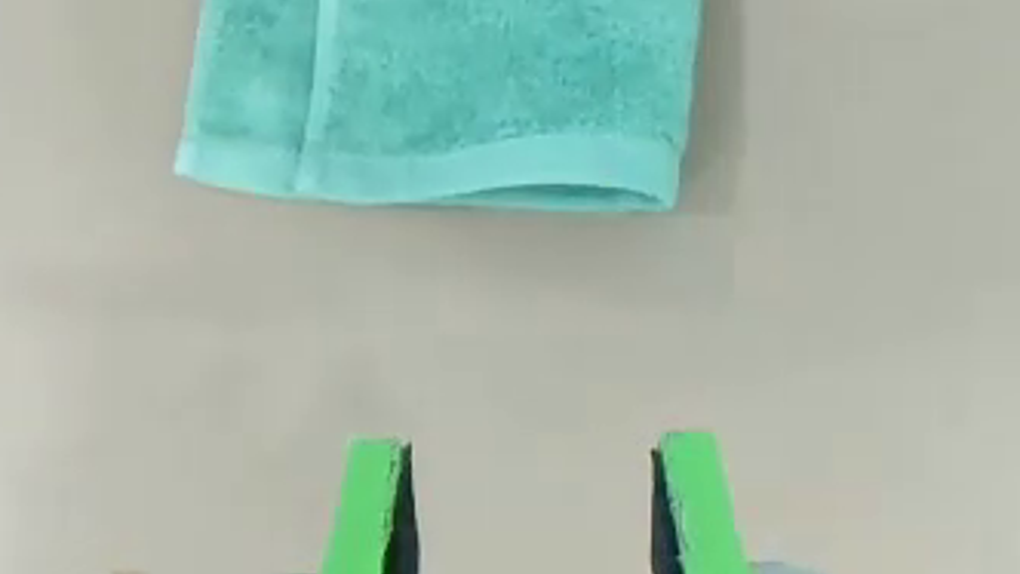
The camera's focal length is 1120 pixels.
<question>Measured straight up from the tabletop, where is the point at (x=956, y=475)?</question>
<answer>0.000 m</answer>
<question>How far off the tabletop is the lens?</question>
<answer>0.381 m</answer>
